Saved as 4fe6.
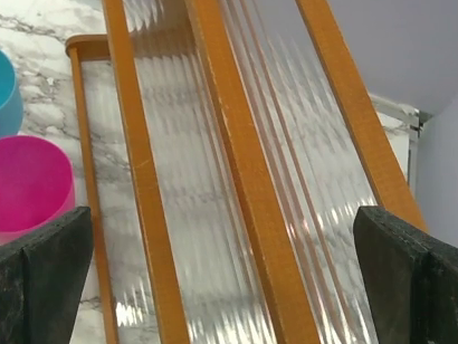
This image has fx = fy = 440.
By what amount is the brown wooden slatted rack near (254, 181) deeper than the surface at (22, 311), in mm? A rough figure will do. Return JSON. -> {"result_mm": 138}
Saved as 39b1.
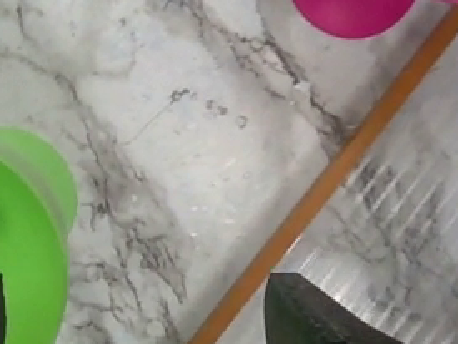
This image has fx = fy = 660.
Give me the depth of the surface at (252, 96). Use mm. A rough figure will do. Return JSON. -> {"result_mm": 348}
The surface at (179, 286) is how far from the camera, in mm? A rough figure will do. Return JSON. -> {"result_mm": 350}
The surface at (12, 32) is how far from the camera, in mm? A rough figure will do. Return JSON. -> {"result_mm": 321}
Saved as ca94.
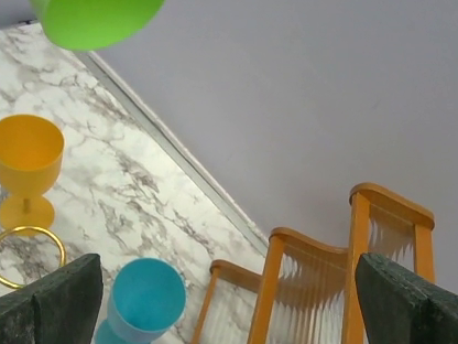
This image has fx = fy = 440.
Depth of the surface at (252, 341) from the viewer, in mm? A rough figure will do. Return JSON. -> {"result_mm": 476}
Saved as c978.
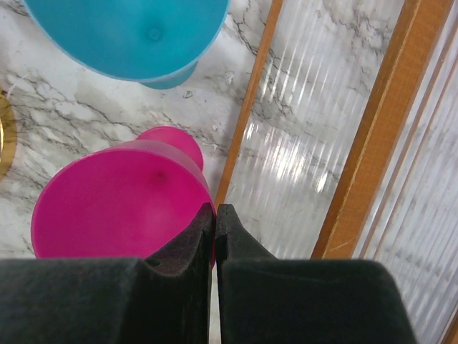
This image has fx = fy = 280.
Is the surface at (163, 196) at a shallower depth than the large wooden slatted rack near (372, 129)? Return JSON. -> {"result": false}
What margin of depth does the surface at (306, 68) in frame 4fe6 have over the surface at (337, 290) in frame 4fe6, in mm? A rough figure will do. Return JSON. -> {"result_mm": 68}
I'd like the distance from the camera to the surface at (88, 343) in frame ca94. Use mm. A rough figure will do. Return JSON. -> {"result_mm": 133}
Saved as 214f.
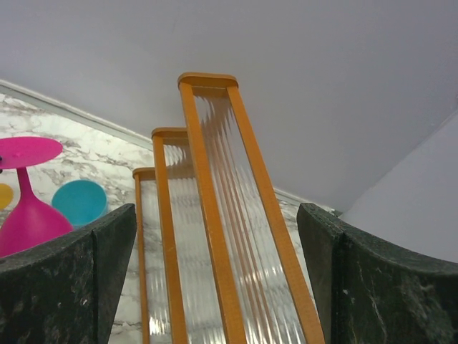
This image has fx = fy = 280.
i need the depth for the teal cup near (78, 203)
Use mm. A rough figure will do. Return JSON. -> {"result_mm": 494}
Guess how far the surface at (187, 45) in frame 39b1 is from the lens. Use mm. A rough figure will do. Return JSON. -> {"result_mm": 339}
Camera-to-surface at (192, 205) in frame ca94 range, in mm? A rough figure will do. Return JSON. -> {"result_mm": 763}
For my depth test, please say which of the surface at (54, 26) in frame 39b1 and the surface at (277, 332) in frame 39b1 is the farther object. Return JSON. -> {"result": "surface at (54, 26) in frame 39b1"}
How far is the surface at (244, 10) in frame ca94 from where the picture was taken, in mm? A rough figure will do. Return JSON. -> {"result_mm": 631}
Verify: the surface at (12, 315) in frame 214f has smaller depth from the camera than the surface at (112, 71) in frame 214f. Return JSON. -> {"result": true}
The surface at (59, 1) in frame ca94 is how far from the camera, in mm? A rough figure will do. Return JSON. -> {"result_mm": 254}
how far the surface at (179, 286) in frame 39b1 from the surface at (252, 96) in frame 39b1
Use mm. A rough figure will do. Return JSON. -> {"result_mm": 108}
